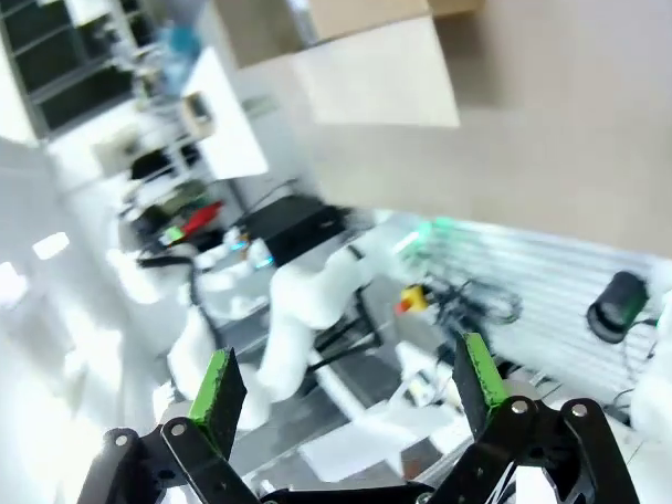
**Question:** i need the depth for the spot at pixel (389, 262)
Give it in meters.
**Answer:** approximately 1.02 m

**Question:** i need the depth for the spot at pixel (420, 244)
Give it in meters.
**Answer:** approximately 1.03 m

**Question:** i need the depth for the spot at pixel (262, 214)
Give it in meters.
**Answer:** approximately 3.33 m

